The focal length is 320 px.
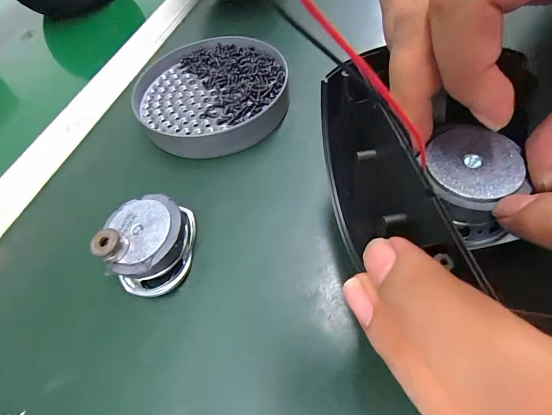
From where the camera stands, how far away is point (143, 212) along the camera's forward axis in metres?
0.16

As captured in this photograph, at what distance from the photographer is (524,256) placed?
0.319 feet

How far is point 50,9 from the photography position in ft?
1.20

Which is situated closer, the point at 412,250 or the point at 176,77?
the point at 412,250

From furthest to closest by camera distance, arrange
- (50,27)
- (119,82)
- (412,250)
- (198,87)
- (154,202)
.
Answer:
(50,27) > (119,82) > (198,87) > (154,202) > (412,250)

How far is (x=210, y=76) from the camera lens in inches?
9.69

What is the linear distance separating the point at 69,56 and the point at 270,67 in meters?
0.33

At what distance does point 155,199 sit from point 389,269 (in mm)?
128

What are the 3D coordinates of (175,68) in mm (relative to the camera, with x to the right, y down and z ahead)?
(-82, -113, 260)

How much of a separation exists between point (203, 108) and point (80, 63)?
1.023 feet

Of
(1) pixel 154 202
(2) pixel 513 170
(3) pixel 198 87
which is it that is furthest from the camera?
(3) pixel 198 87

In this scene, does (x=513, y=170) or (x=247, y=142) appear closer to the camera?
(x=513, y=170)

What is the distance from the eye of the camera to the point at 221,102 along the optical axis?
228 millimetres

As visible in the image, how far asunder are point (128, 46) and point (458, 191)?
1.077 ft

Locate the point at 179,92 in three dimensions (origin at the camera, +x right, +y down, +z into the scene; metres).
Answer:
(-0.074, -0.088, 0.243)

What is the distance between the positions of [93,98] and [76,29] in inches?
7.71

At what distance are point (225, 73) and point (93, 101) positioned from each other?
119 millimetres

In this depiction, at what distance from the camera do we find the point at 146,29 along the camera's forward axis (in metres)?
0.33

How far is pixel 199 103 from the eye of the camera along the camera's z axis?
0.23 m

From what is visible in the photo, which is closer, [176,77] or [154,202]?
[154,202]

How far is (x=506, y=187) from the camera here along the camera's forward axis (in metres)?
0.12

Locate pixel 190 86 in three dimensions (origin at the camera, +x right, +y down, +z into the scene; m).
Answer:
(-0.067, -0.094, 0.247)

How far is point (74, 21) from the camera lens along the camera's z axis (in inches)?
15.05
